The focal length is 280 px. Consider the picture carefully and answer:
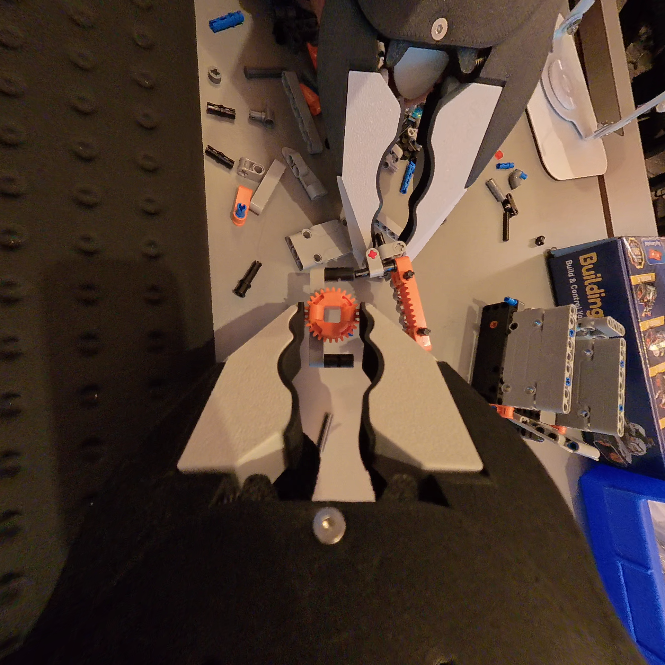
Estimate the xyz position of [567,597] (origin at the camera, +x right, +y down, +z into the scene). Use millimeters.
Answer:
(37, 42, 44)

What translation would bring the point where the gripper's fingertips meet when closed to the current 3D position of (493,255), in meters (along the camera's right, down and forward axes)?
(0.155, -0.060, 0.118)

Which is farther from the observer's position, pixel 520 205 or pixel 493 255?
pixel 520 205

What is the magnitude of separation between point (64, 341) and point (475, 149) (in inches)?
7.92

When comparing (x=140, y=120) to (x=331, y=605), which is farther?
(x=140, y=120)

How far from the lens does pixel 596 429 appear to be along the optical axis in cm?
20.2

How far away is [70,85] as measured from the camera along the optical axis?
0.124 m

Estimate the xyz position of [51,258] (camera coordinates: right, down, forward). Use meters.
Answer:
(-0.116, -0.031, 0.116)

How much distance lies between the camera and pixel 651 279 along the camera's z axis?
0.269 m

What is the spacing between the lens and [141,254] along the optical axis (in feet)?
0.425

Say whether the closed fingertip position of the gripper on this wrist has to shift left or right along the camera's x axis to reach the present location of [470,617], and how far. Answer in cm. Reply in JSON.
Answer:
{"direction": "right", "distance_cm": 1.9}

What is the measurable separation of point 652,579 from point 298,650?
1.216 feet

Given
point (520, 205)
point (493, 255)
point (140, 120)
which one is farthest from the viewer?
point (520, 205)

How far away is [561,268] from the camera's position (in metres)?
0.294

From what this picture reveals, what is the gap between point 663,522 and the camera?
0.277 meters

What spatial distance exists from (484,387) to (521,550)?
197 millimetres

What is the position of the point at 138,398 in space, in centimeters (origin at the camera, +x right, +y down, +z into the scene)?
(-8.6, 2.9, 12.3)

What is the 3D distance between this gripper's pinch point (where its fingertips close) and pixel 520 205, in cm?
27.4

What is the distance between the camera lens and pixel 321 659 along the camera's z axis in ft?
0.120

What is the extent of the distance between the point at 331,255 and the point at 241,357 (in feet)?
0.373

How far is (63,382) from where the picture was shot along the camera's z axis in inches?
4.45

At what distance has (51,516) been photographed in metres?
0.107

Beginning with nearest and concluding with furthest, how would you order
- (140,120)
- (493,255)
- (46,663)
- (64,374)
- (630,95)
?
1. (46,663)
2. (64,374)
3. (140,120)
4. (493,255)
5. (630,95)

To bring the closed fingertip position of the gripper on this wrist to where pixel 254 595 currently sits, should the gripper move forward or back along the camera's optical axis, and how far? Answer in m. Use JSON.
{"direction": "back", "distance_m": 0.111}

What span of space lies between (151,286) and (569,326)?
24.3 centimetres

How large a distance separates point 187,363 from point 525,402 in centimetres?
20.9

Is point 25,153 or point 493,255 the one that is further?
point 493,255
